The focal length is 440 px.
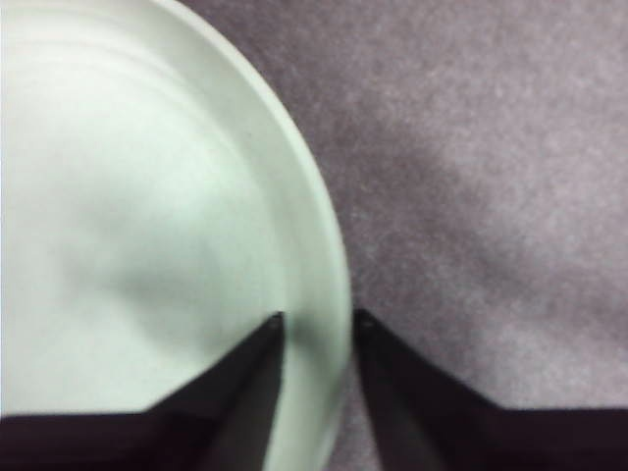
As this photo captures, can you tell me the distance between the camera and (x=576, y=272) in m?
0.128

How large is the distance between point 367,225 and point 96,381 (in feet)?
0.364

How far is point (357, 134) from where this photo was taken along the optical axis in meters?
0.139

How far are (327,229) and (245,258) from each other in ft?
0.119

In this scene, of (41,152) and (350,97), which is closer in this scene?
(350,97)

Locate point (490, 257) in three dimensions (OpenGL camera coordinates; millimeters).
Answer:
(50, -6, -133)

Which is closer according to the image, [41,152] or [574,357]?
[574,357]

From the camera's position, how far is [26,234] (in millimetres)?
161

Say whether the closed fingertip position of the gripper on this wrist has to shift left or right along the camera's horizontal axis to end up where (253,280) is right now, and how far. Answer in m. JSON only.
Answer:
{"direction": "left", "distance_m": 0.023}

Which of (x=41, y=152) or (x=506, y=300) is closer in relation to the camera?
(x=506, y=300)

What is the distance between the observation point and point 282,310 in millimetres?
145

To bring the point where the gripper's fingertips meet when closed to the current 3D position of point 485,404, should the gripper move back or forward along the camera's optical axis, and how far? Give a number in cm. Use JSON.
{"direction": "back", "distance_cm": 5.4}

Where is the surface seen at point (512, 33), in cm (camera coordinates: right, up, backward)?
(5.5, 5.8, -12.8)

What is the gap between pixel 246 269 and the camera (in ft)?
0.490

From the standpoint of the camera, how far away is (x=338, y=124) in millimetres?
140

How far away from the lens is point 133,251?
159 millimetres

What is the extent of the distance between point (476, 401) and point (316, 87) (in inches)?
3.99

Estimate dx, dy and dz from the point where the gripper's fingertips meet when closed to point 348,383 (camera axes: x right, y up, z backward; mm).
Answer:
(9, -21, -13)

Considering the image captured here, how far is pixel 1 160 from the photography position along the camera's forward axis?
0.521 ft

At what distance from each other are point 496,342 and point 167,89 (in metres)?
0.132

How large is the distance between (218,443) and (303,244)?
7.0 cm

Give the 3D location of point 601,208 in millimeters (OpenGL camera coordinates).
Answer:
(78, 8, -125)

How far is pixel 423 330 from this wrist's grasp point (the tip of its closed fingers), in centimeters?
3.2

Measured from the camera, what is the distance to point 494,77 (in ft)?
0.425
